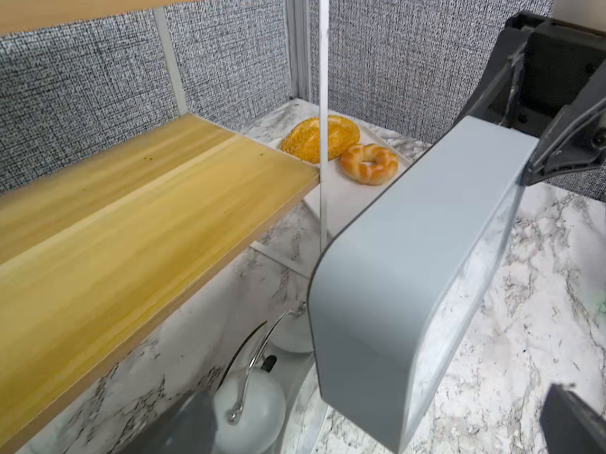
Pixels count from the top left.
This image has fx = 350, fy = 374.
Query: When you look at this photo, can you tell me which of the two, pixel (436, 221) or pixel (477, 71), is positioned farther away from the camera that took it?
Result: Pixel (477, 71)
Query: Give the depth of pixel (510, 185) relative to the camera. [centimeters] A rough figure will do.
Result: About 13 centimeters
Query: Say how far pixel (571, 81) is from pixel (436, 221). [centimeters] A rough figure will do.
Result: About 16 centimeters
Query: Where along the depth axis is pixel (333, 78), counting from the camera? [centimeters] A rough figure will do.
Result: About 83 centimeters
